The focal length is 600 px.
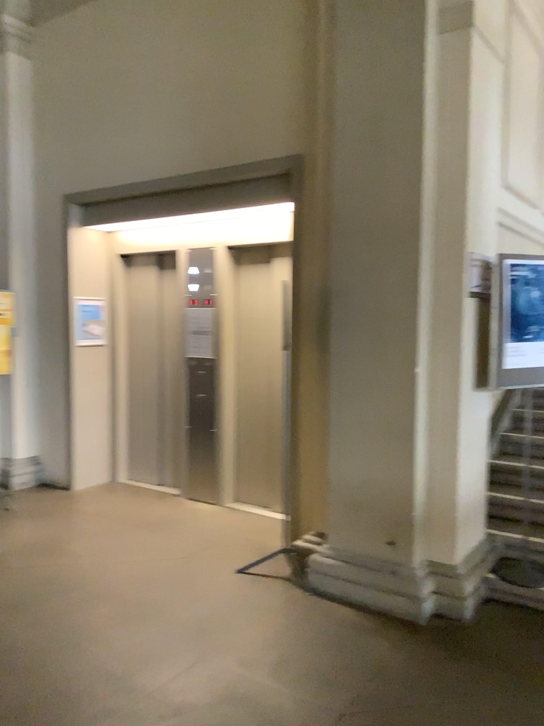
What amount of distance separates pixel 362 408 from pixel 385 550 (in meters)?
0.79

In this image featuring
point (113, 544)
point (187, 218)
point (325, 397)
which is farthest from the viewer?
point (187, 218)

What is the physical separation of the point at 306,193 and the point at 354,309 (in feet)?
3.19

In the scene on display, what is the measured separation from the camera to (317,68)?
3629 millimetres

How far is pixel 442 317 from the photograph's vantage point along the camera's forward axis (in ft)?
10.7

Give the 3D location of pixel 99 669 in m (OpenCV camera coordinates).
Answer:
(-0.77, 1.40, 2.69)

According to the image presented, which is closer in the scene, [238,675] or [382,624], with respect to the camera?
[238,675]

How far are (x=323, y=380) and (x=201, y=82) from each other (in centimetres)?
250

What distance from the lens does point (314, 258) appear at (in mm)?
3750

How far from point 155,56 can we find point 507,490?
164 inches

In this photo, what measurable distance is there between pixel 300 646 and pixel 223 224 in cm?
317

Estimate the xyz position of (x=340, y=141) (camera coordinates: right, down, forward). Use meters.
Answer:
(0.39, -1.20, 3.38)

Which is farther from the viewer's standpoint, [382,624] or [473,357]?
[473,357]

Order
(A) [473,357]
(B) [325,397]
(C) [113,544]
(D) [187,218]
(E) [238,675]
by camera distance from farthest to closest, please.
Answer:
(D) [187,218] → (C) [113,544] → (B) [325,397] → (A) [473,357] → (E) [238,675]

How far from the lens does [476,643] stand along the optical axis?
2.93m

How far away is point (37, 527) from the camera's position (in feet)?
14.5

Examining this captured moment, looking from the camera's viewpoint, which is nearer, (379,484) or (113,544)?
(379,484)

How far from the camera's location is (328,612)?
3.22 m

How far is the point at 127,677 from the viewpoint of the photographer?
2633 mm

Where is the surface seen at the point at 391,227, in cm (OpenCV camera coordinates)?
(65, -69, 324)

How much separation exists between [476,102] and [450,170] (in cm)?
47

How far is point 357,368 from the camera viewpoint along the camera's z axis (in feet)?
11.1

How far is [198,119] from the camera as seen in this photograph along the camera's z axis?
4.52 m
